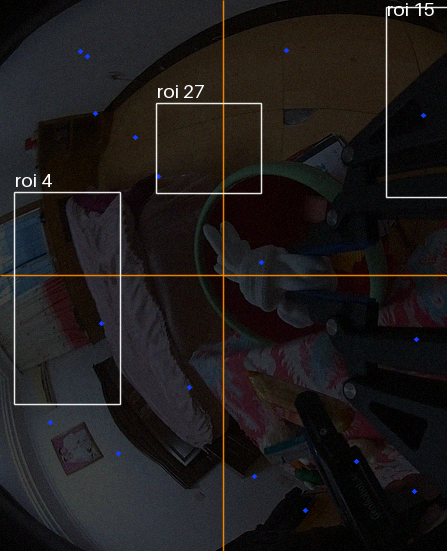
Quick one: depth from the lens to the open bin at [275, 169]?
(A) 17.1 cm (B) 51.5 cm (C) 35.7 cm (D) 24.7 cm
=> A
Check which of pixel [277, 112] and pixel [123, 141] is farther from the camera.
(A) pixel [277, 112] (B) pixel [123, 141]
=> B
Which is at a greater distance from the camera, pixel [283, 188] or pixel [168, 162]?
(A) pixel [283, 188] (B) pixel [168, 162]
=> B
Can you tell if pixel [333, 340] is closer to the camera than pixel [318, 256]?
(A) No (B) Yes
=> B
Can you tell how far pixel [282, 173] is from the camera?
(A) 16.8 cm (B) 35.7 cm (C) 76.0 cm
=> A
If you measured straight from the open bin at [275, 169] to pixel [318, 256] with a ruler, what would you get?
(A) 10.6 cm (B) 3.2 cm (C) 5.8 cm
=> A
